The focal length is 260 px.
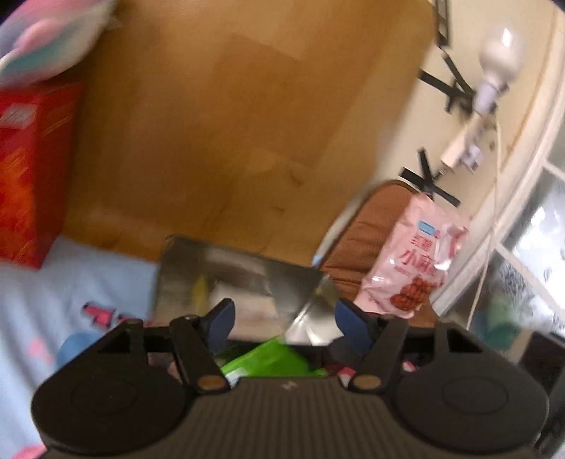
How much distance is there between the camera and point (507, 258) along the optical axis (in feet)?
1.645

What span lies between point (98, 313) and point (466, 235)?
0.628 meters

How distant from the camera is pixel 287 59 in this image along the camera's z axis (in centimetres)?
25.2

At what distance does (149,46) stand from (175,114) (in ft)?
0.314

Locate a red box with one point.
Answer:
(31,176)

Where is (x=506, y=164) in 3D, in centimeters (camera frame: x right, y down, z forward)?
(56.4, -20.3, 48.3)

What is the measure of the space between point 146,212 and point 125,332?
28.8 centimetres

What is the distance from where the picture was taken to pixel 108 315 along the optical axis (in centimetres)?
21.8

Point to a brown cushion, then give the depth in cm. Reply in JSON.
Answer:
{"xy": [367, 240], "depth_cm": 45.3}

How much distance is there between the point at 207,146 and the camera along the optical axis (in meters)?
0.297

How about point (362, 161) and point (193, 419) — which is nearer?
point (193, 419)

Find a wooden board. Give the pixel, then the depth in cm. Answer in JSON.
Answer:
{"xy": [230, 123], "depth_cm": 28.6}

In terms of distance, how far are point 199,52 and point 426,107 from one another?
0.353 metres

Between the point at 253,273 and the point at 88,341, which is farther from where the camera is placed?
the point at 253,273

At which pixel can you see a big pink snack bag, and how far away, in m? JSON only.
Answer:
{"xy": [417, 261], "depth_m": 0.398}

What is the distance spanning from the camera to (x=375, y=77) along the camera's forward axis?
0.286 meters

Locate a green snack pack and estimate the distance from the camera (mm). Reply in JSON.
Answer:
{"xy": [272, 359], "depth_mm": 182}

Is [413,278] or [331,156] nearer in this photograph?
[331,156]

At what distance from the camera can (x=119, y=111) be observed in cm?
23.5

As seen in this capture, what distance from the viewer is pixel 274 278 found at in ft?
0.958

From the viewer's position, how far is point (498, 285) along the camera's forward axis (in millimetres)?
516

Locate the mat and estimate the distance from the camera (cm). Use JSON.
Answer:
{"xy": [71, 282], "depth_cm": 21.8}

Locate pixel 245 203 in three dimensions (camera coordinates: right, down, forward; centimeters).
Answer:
(-6.2, -5.5, 36.6)
